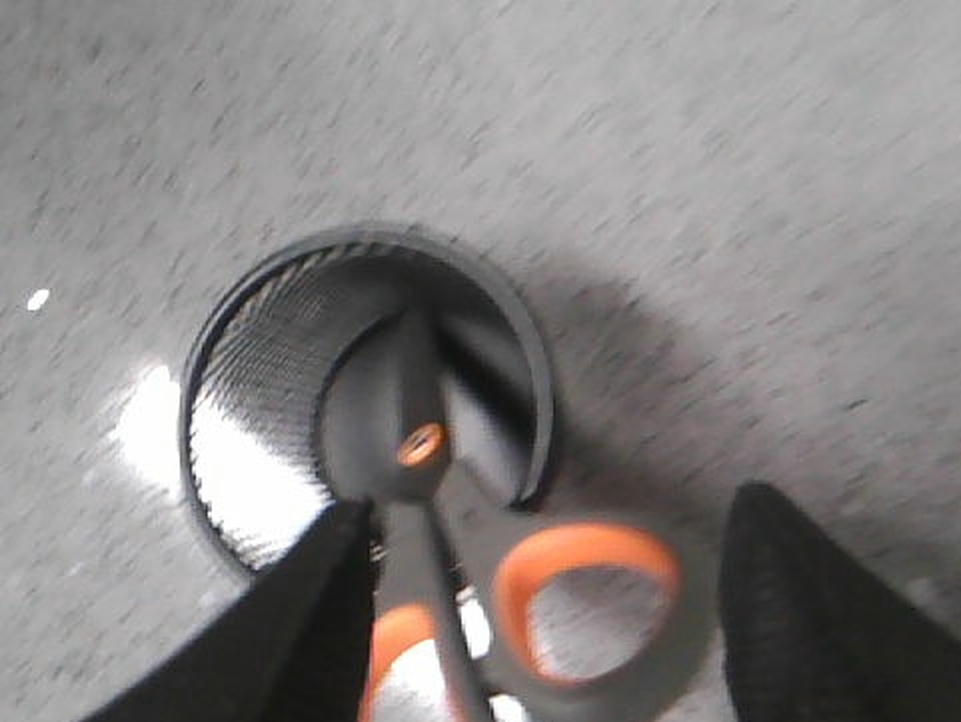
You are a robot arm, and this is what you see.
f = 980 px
How much further along its pointing direction must the tool tip go to reach the level of the bucket at (226, 343) (centimeters)? Answer in JSON.
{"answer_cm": 12.2}
Operator question: is the bucket at (226, 343) on the right of the gripper? Answer in JSON.
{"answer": false}
